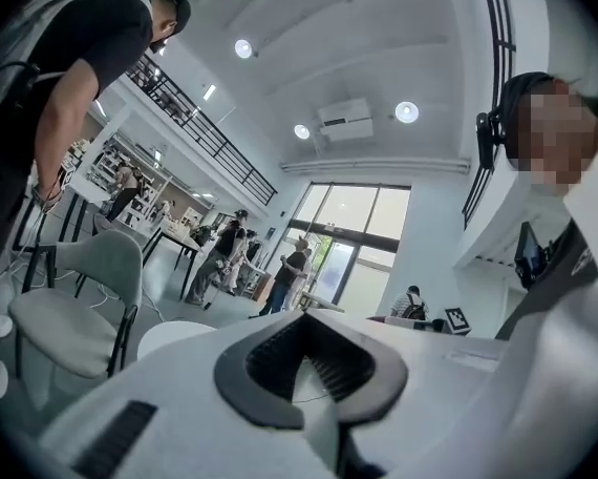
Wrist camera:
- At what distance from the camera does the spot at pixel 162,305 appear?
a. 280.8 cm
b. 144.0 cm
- b
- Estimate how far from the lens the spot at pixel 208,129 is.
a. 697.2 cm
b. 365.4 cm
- b
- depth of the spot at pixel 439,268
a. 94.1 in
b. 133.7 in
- a
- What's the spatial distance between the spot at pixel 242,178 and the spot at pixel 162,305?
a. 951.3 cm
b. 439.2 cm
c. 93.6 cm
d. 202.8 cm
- b
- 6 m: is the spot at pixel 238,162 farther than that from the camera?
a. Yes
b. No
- b
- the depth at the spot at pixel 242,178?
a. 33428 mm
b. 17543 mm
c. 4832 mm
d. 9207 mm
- c
